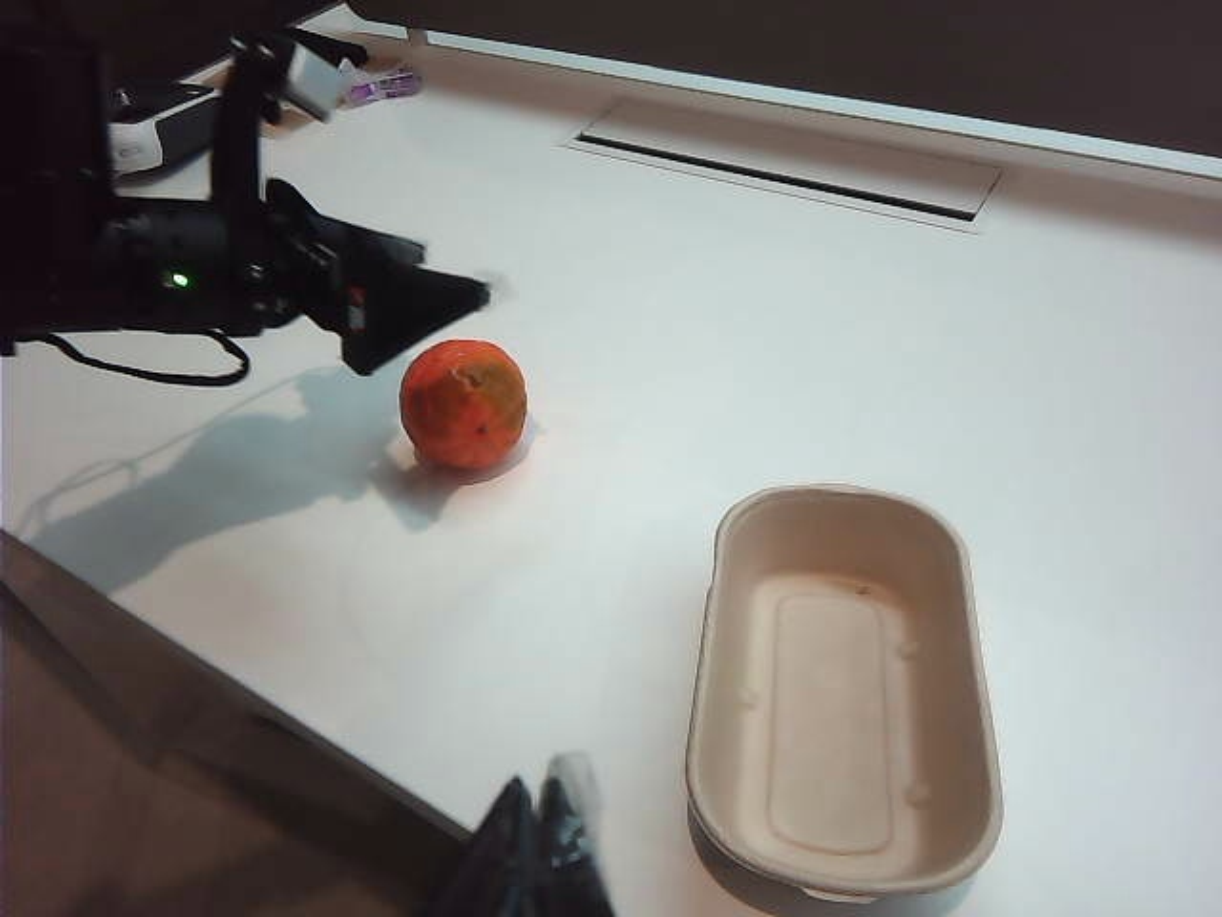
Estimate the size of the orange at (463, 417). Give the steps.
True span ≈ 7.2 cm
Edge pixels: (463, 341), (463, 467)
Span in the image = 467 - 341 = 126 px
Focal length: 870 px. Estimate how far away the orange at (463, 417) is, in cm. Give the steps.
Depth = focal length × true span / span in the image = 870 × 7.2 / 126 = 49.7 cm
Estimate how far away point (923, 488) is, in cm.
48.7
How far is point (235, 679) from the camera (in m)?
0.432
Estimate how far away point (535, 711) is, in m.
0.406
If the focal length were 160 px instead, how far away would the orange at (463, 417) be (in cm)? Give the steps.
Depth = focal length × true span / span in the image = 160 × 7.2 / 126 = 9.1 cm
